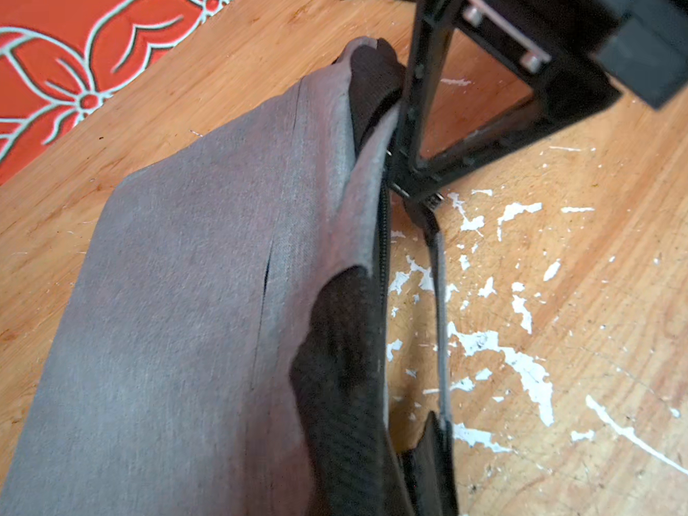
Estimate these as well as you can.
is the point at (664, 480) nearer to camera compared to the point at (308, 64)
[A] No
[B] Yes

[B] Yes

Estimate the distance between the camera and the point at (133, 69).
[A] 225.3 centimetres
[B] 108.7 centimetres
[C] 52.5 centimetres

[C] 52.5 centimetres

Which one's further back, the point at (8, 14) or the point at (500, 262)?
[A] the point at (500, 262)
[B] the point at (8, 14)

[B] the point at (8, 14)

Say the depth of the point at (381, 476).
[A] 16.3 centimetres
[B] 7.6 centimetres

[B] 7.6 centimetres

Tell me the distance from the viewpoint to the point at (109, 462).
[A] 41.5 centimetres
[B] 19.8 centimetres

[B] 19.8 centimetres

Distance of the point at (8, 14) relative to the point at (664, 480)?
[A] 124.9 centimetres
[B] 221.4 centimetres
[C] 70.5 centimetres

[C] 70.5 centimetres

